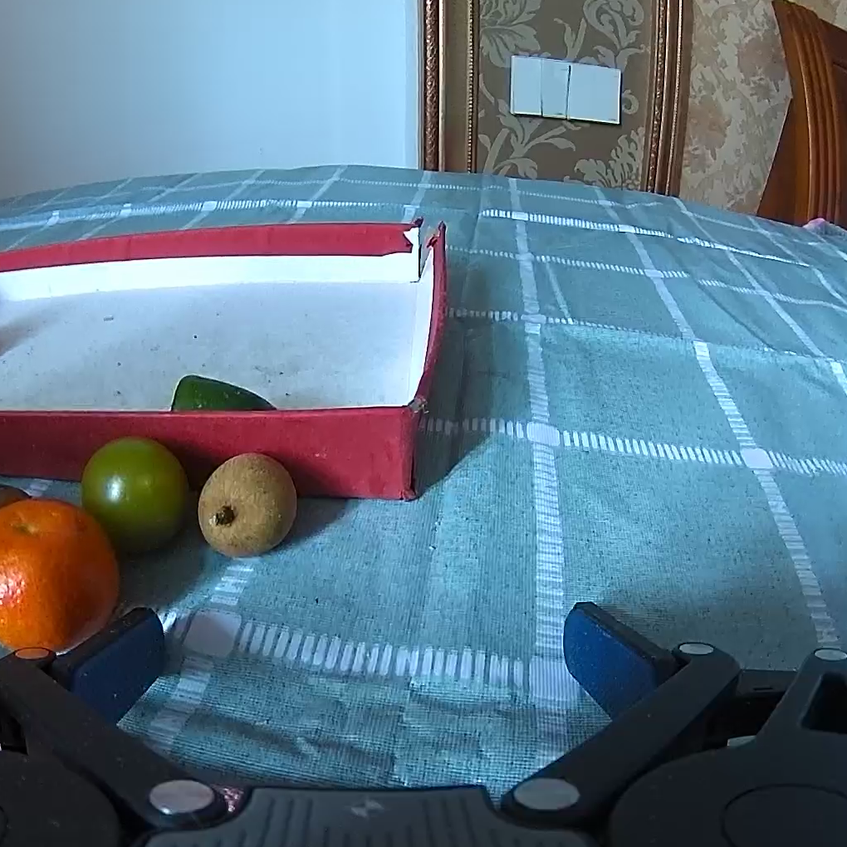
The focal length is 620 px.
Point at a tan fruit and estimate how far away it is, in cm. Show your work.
Pixel: (246, 505)
Opposite edges: (247, 453), (247, 557)
Apparent span = 557 - 453 = 104 px
Actual span ~ 2.9 cm
Depth = focal length * actual span / apparent span = 620 * 2.9 / 104 = 17.3 cm
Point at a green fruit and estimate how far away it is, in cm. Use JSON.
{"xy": [217, 396], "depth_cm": 19.4}
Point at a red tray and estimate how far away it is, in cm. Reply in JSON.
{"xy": [70, 433], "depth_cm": 18.7}
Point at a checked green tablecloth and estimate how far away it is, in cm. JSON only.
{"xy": [661, 452], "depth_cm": 21.7}
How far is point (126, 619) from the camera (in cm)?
11.5
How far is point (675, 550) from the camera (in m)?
0.177
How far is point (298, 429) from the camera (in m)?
0.180
